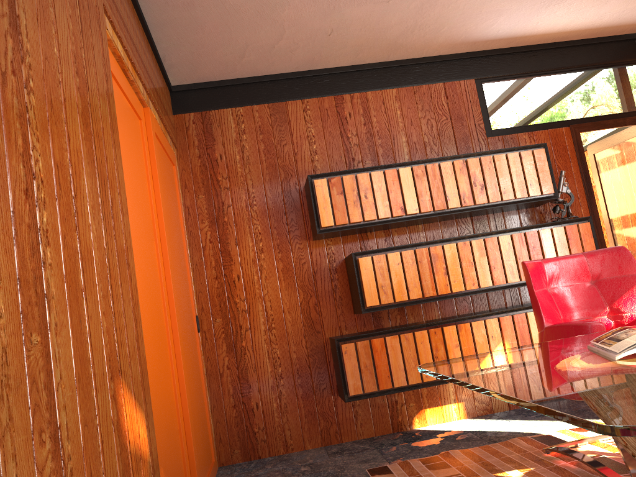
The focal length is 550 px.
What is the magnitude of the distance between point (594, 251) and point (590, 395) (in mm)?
1999

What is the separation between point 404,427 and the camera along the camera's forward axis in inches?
145

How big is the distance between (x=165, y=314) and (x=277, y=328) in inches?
45.5

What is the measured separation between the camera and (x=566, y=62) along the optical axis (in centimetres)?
418

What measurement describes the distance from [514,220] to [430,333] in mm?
1128

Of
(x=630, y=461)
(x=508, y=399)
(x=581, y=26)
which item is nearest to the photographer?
(x=508, y=399)

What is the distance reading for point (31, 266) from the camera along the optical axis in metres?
1.04

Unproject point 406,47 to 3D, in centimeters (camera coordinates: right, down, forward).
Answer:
(62, -133, 385)

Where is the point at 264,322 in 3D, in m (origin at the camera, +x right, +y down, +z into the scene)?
(-0.36, 0.56, 3.69)

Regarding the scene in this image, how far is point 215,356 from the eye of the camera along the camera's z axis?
11.9 feet

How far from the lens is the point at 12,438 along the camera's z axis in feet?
2.83

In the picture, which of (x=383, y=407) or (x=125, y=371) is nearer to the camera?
(x=125, y=371)

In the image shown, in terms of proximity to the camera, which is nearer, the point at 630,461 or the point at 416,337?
the point at 630,461

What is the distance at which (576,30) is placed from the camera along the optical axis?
404 cm

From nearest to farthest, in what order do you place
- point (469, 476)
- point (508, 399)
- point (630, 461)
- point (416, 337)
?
point (508, 399)
point (630, 461)
point (469, 476)
point (416, 337)

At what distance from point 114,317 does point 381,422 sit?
254 centimetres

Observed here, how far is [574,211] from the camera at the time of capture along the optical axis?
13.2 feet

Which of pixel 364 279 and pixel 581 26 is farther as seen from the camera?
pixel 581 26

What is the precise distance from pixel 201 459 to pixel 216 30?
2411mm

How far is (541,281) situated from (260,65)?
90.0 inches

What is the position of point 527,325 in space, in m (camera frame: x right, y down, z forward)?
(1.36, 0.56, 3.56)

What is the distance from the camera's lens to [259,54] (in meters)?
3.59

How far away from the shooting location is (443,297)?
11.6ft
